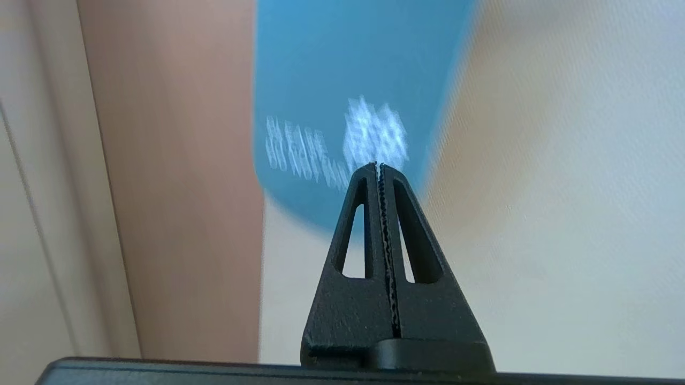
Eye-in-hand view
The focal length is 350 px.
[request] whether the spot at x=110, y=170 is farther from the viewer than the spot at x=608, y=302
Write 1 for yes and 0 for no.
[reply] 1
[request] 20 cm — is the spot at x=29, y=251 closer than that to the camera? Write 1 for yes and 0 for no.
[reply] 0
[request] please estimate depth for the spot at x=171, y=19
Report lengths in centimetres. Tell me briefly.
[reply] 34 cm, roughly.
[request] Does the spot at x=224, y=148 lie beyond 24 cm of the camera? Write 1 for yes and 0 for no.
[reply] 1
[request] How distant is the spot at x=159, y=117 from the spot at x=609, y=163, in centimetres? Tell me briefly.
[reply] Somewhere around 42 cm.
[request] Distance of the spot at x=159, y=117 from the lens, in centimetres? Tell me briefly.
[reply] 40 cm or so.
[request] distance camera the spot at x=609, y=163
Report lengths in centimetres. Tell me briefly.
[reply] Close to 15 cm.
